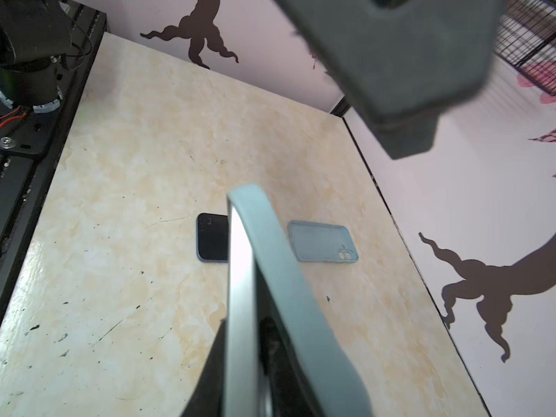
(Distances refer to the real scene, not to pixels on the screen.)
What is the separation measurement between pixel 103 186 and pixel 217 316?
0.750 feet

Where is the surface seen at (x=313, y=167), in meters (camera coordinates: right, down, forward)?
(0.082, -0.095, 0.585)

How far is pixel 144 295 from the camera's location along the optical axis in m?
0.266

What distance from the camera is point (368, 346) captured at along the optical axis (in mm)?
411

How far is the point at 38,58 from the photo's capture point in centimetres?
22.2

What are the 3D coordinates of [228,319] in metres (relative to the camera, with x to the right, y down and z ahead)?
(-0.013, 0.027, 0.061)

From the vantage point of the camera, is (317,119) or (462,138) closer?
(462,138)

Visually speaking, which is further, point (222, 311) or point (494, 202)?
point (494, 202)

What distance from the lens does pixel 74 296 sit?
0.229 meters

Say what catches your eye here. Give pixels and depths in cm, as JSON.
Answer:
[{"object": "phone", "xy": [213, 238], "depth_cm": 34.0}]

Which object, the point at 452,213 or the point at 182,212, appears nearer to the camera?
the point at 182,212

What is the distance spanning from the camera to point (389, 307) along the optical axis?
0.483 metres

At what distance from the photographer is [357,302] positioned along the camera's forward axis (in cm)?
44.6

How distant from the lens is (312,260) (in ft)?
1.417

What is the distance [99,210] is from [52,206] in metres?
0.049

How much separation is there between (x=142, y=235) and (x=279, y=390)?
296 millimetres

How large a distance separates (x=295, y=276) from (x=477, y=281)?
64.3 centimetres

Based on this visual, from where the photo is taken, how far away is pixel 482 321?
0.539m
